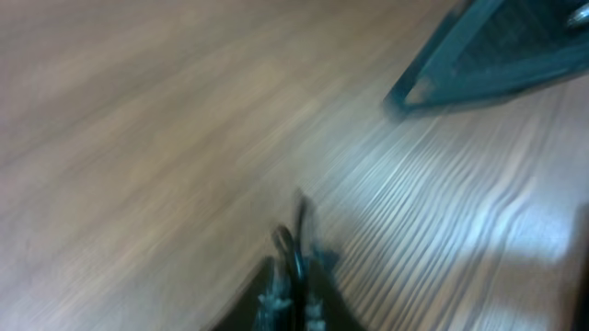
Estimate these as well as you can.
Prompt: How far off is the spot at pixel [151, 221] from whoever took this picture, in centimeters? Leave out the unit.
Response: 27.4

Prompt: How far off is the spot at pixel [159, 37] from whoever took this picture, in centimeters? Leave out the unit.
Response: 38.0

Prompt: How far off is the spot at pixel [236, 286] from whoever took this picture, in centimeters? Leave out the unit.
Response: 26.1

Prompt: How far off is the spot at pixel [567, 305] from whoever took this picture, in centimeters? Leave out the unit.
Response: 30.8

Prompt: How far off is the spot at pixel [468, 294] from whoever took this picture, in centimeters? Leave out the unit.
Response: 29.5

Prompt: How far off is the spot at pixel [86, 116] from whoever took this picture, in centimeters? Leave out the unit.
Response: 31.1

